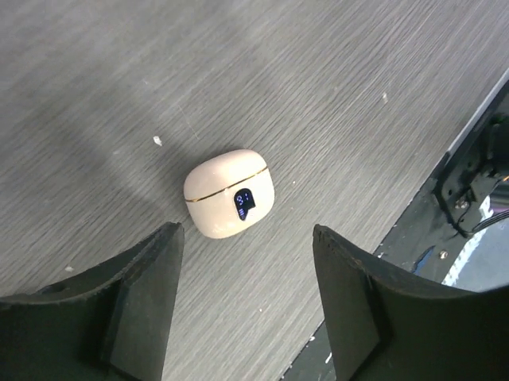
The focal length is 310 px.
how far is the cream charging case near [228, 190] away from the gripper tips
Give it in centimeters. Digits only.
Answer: 3.0
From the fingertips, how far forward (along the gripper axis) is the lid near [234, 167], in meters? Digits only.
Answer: 0.039
